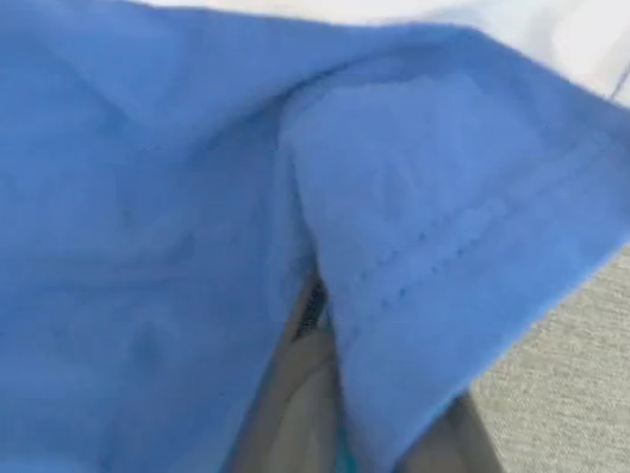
- Give me the range from the camera to the spot at pixel (248,93). Use centimeters.
- 13.1 cm.
- Give me the range from the camera to the spot at pixel (538,74). Use centimeters.
- 14.2 cm.
- Give me the range from the camera to the spot at pixel (18,1). Use centimeters.
- 13.0 cm.
